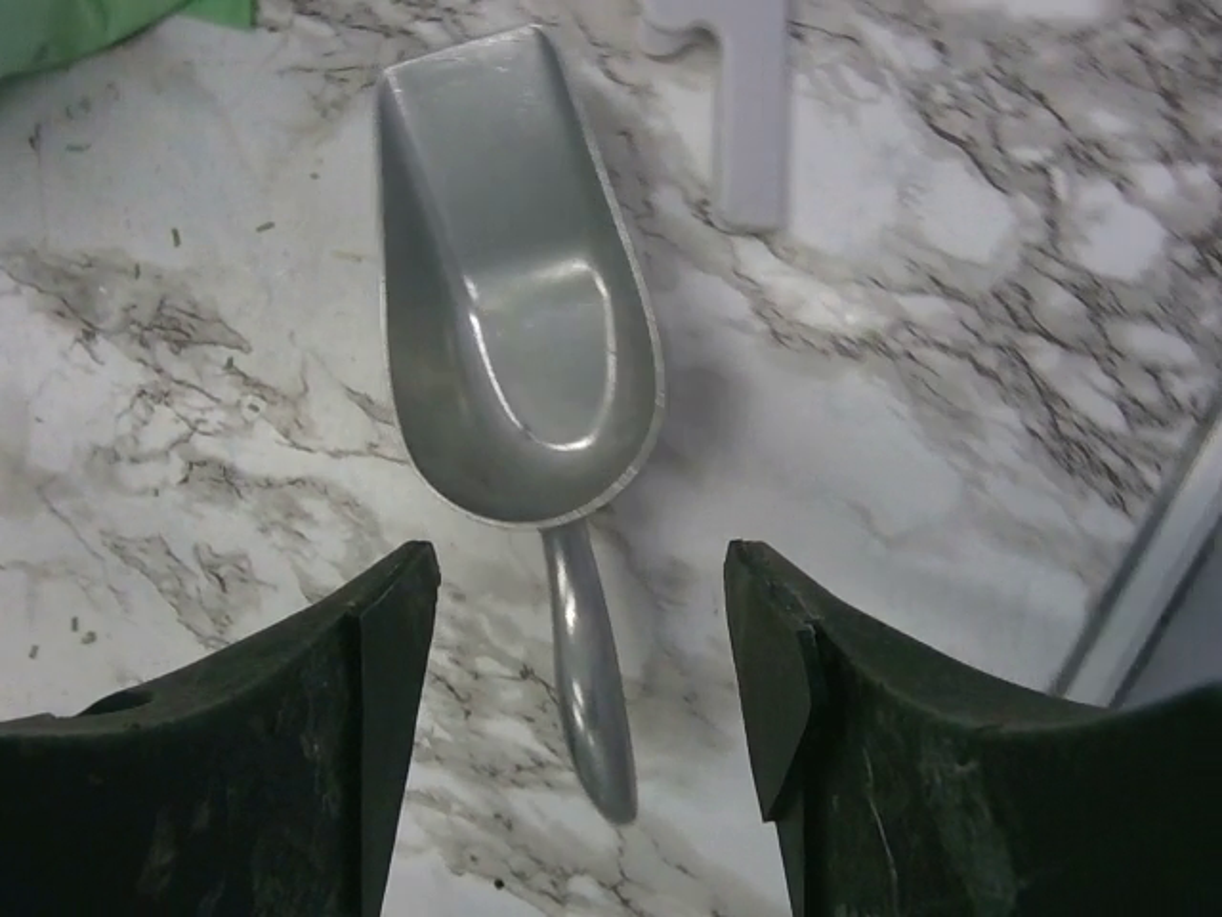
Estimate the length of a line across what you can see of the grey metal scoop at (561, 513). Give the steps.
Physical span: about 22.6 cm
Opposite edges: (446, 50), (635, 808)
Span in the image = sqrt((635 - 446)^2 + (808 - 50)^2) = 781 px
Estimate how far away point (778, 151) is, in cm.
22.4
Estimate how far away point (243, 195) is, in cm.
26.1
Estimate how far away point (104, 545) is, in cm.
29.2
